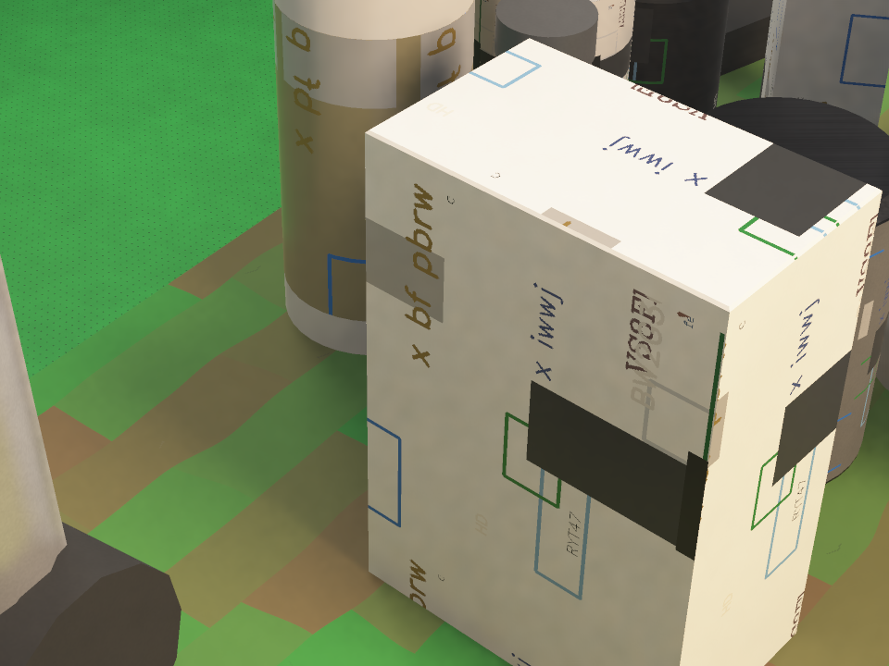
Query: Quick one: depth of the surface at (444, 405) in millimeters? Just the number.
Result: 509
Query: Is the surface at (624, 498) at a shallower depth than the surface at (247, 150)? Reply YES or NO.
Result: YES
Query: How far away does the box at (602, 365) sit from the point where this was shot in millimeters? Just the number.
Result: 458
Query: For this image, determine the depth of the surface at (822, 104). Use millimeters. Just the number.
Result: 587
